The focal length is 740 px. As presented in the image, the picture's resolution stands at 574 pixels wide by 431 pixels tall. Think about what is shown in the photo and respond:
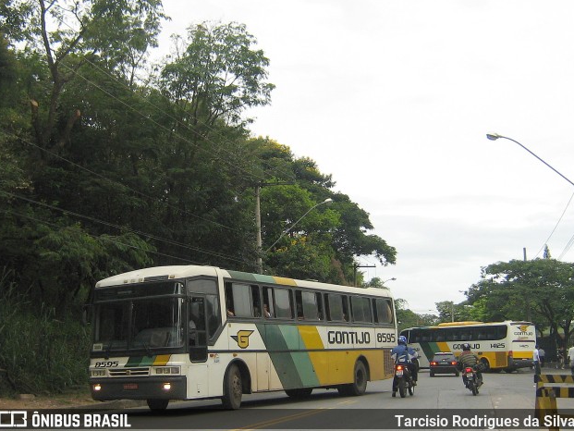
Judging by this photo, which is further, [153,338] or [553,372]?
[553,372]

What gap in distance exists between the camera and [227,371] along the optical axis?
54.4ft

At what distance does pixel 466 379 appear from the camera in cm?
2240

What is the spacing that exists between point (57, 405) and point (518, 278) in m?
48.1

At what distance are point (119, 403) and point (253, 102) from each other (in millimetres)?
16539

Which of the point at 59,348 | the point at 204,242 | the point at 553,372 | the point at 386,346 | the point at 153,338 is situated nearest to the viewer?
the point at 153,338

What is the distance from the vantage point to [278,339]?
744 inches

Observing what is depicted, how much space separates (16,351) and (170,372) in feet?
20.2

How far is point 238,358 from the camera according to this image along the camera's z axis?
55.7 ft

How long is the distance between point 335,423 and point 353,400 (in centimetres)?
687

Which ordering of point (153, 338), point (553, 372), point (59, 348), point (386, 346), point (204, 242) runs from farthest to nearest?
point (553, 372) > point (204, 242) > point (386, 346) > point (59, 348) > point (153, 338)

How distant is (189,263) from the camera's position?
3209 cm

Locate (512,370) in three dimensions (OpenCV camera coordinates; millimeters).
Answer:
(15383, 10561, 50246)

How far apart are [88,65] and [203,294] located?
14.6m

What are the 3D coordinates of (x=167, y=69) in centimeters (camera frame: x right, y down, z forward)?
(-491, -600, 3036)

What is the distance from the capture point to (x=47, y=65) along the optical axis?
1084 inches

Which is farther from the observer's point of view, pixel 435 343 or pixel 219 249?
pixel 435 343

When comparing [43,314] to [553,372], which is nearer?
[43,314]

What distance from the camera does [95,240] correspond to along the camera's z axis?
23.6 m

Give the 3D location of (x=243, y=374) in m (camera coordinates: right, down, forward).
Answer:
(-1.03, 3.75, 17.43)

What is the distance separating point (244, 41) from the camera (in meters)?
31.7

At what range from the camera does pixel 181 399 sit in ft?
49.1

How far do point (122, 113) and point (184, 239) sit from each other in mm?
6484
